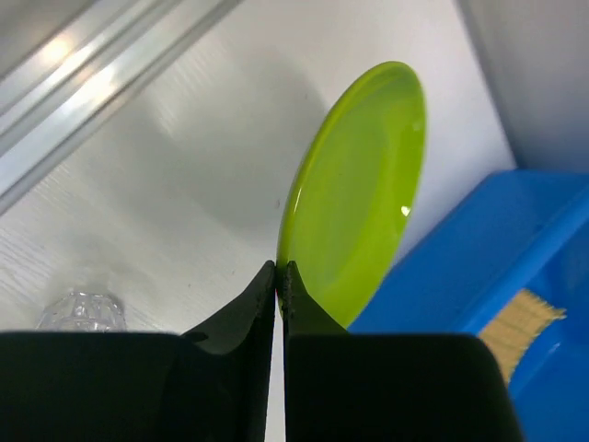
(1) How far does the metal rail at x=83, y=101 lie from the point of view of this shot? Use inches. Round it. Leave out the unit.
Solution: 10
(2) How far does the lime-green plate at x=359, y=184 lie from the point of view of this shot? Use inches. Round it. Leave out the unit.
Solution: 8
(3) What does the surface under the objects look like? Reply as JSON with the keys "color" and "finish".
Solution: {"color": "light grey", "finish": "smooth"}
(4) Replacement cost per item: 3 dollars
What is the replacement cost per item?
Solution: The replacement cost is 3 dollars per item.
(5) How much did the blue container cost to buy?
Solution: Can't tell from the photo.
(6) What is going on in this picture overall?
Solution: A black gripper is holding a lime-green, plate-like object by its edge above a pale, smooth surface. A blue container with something tan inside is on the right, and a clear, shiny object is at the lower left. Silvery metal strips run across the upper left corner.
